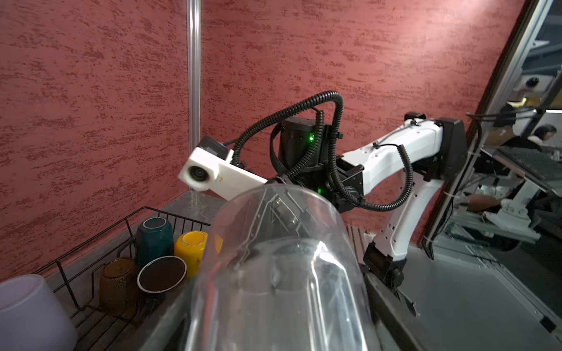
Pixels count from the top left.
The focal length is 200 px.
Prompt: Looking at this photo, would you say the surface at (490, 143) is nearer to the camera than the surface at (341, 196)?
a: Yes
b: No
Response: b: No

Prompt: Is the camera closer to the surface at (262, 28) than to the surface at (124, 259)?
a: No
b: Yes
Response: a: No

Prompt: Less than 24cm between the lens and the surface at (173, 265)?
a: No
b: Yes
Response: a: No

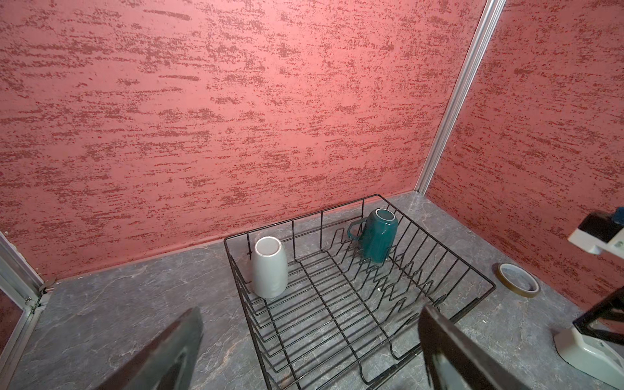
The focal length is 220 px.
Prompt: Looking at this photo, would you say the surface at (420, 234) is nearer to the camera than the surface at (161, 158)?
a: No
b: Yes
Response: a: No

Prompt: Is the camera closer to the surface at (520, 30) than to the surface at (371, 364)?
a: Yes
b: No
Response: b: No

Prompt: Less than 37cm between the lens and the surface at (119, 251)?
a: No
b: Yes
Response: a: No

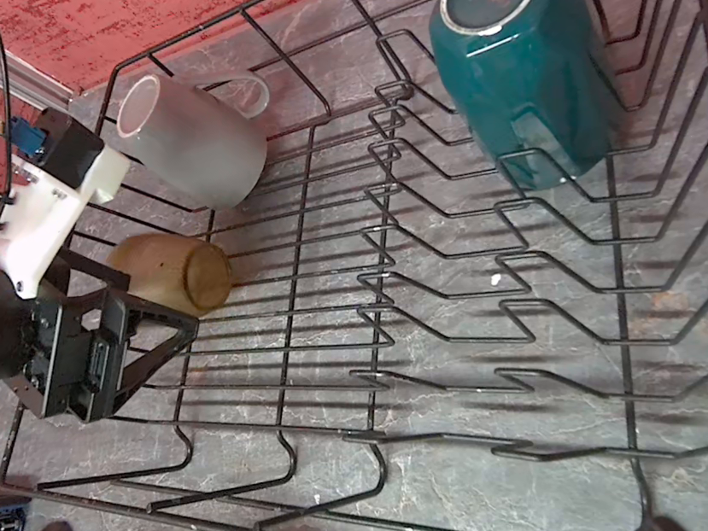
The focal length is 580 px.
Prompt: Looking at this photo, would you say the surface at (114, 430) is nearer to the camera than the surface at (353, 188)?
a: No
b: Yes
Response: a: No

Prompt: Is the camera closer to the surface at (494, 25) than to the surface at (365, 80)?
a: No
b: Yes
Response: b: Yes

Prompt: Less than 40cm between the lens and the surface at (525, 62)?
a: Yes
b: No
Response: a: Yes

